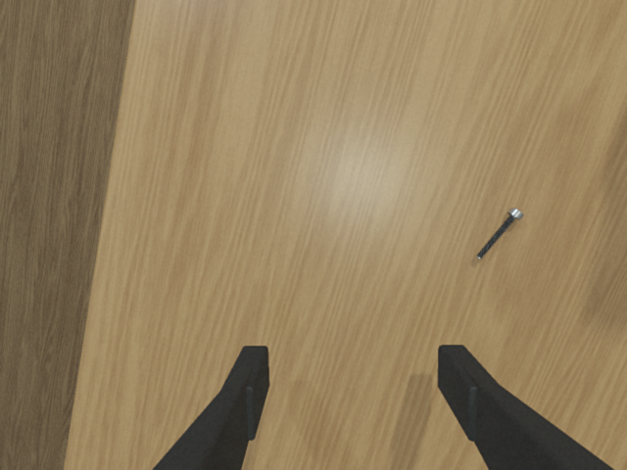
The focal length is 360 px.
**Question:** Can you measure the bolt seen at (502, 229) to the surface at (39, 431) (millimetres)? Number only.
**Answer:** 1553

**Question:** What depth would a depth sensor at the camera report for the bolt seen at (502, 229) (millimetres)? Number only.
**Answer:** 145

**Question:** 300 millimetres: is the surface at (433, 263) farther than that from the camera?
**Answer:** nope

